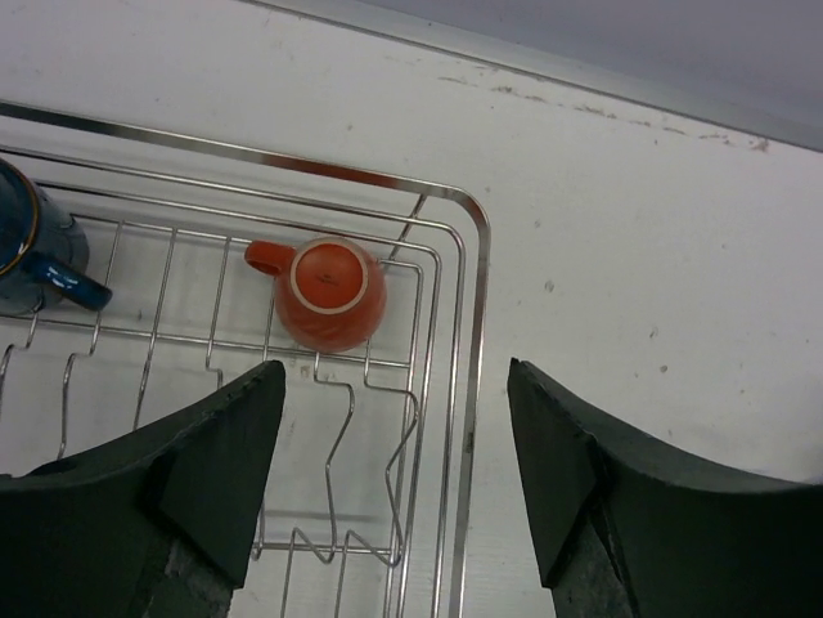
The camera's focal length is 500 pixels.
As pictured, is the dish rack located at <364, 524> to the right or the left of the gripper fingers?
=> left
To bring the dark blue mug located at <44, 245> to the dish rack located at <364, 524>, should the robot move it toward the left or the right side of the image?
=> right
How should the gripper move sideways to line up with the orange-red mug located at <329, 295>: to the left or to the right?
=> left
